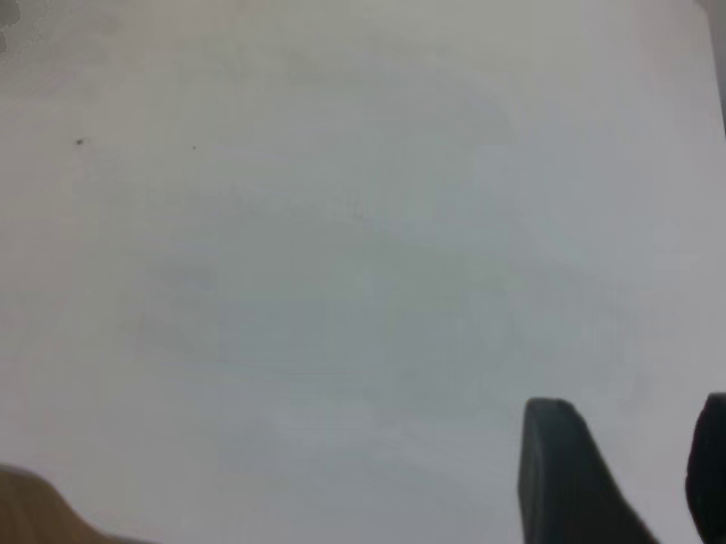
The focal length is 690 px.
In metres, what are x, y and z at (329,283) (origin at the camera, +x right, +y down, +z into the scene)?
(-0.020, 0.004, 0.494)

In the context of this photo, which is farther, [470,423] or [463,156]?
[463,156]

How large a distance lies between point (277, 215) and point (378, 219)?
0.077 metres

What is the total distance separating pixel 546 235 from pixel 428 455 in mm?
200

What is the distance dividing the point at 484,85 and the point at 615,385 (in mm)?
286

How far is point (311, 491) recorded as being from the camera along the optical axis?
0.420m

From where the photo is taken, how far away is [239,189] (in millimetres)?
530

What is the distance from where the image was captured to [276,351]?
464 mm

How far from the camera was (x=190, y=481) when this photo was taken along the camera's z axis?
418 mm

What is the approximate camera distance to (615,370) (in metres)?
0.477

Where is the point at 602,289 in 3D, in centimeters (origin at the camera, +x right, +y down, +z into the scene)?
(18.1, 0.9, 51.0)

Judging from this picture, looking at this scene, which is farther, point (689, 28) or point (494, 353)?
point (689, 28)

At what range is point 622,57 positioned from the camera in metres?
0.641

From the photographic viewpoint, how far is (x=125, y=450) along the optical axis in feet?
1.391

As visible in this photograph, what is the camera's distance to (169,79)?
58.2 cm

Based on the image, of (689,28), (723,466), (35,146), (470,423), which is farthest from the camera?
(689,28)

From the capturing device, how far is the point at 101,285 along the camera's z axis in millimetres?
480

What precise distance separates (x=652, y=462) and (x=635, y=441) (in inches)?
0.63

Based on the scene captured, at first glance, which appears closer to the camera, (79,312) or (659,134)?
(79,312)

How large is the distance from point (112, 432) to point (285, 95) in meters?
0.307

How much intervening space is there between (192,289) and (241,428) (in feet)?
0.354

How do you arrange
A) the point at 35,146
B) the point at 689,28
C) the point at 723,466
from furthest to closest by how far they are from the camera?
the point at 689,28 > the point at 35,146 > the point at 723,466

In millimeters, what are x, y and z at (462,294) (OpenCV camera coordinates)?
(76, 12, 499)
